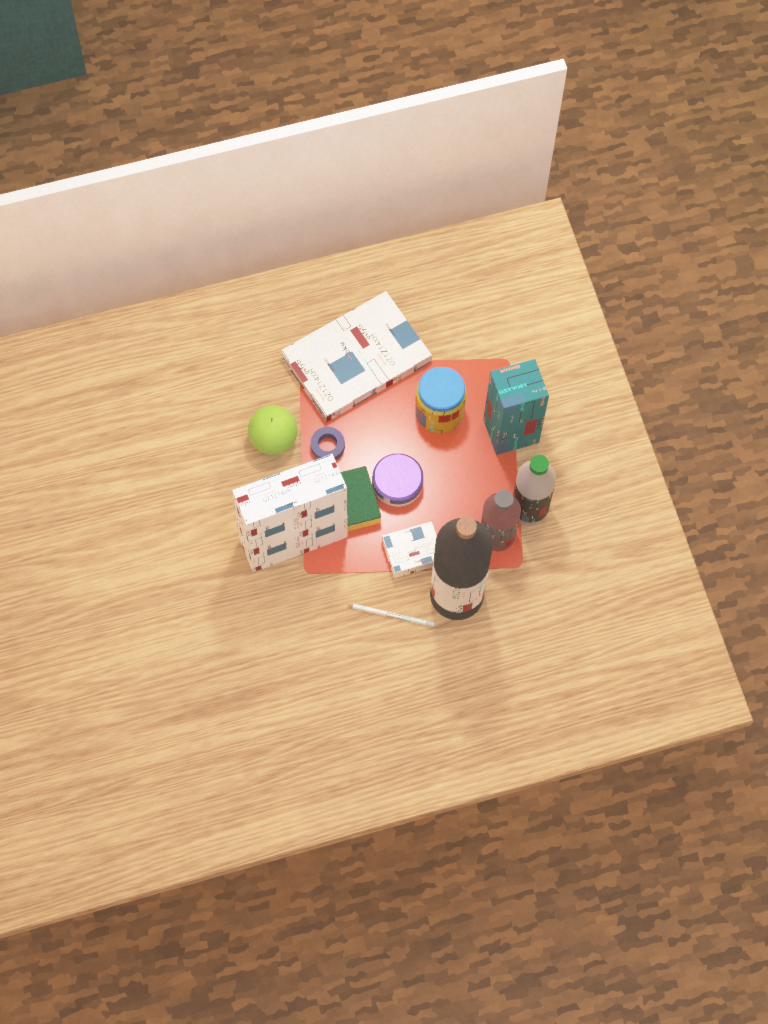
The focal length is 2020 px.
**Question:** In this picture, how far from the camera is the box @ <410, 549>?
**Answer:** 3.29 m

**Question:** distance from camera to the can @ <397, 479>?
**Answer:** 3.33 m

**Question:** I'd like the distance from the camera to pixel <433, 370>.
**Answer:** 3.33 m

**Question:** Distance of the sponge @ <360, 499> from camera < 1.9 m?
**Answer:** no

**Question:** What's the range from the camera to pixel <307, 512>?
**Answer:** 3.15 m

